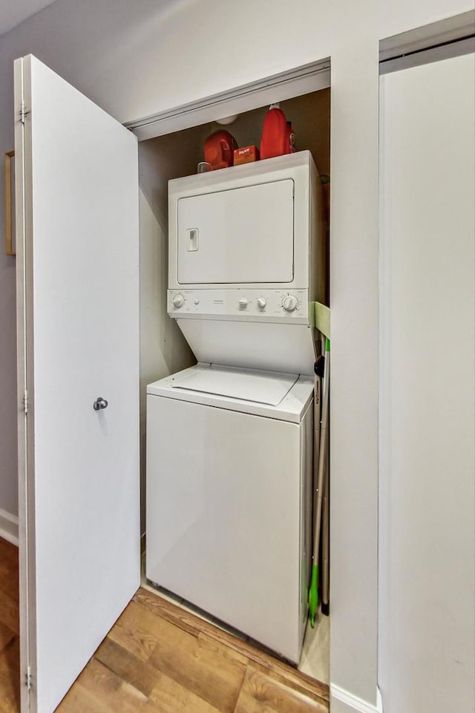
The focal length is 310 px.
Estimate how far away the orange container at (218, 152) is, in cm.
152.5
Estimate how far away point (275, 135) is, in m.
1.359
